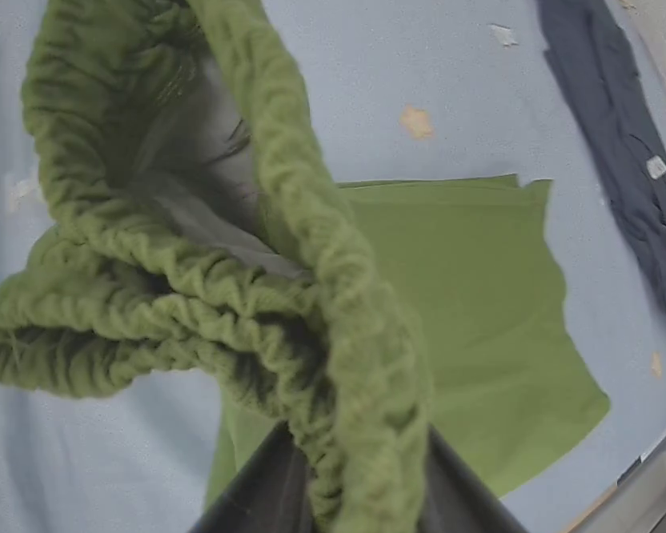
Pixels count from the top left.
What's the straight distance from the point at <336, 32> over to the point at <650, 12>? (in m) 0.854 m.
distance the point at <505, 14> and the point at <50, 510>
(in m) 0.696 m.
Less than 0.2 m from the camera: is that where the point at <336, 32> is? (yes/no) No.
